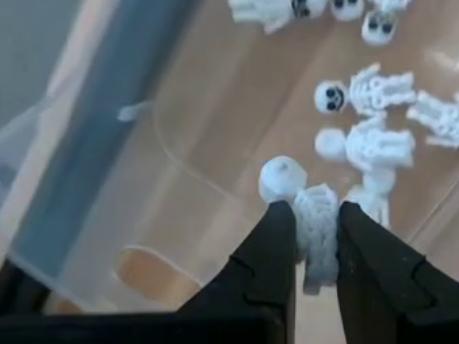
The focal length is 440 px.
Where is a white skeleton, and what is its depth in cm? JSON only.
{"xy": [375, 91], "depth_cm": 15.5}
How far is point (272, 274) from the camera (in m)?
0.070
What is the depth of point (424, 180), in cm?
17.1
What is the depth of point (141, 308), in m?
0.220
